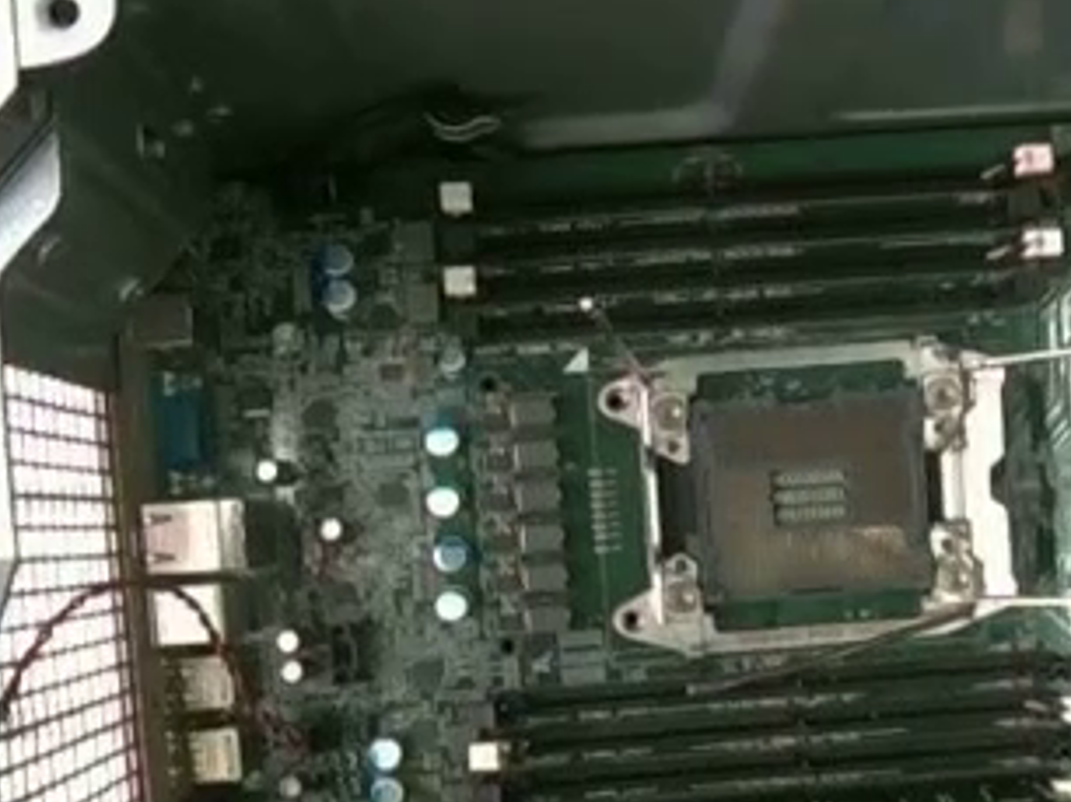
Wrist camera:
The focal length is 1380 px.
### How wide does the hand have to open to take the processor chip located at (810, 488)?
0.059 m

